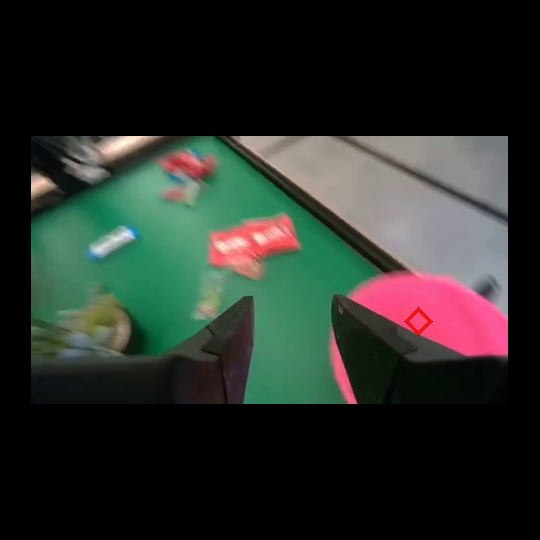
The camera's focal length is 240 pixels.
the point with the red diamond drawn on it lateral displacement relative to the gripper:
13.7 centimeters right.
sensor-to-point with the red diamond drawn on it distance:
23.6 centimeters.
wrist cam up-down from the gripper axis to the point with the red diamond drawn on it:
7.6 centimeters down.
